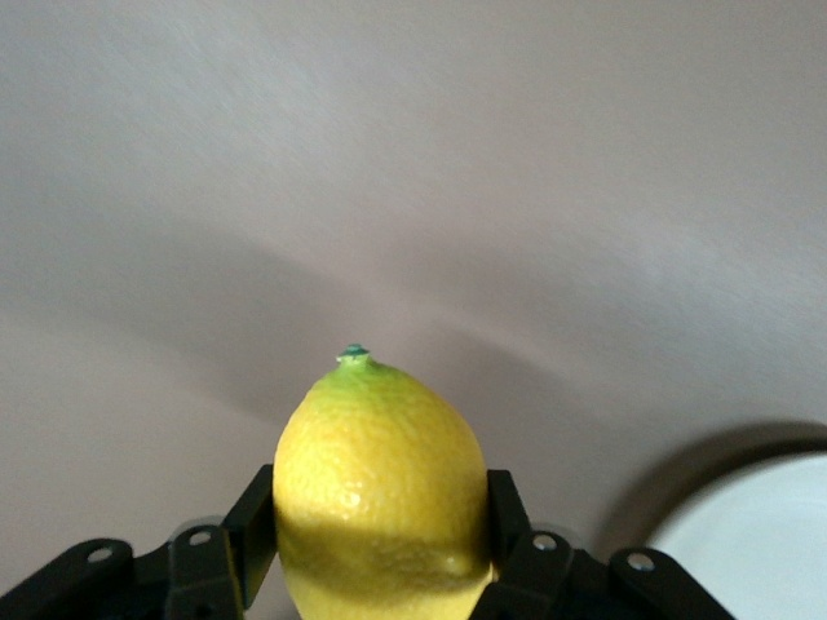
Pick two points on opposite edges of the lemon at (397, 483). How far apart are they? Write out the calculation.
Actual span ≈ 5.9 cm
Edge pixels: (273, 483), (487, 483)
Span in pixels = 487 − 273 = 214 px
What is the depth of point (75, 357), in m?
0.26
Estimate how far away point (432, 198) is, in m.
0.24
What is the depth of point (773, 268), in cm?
24.3
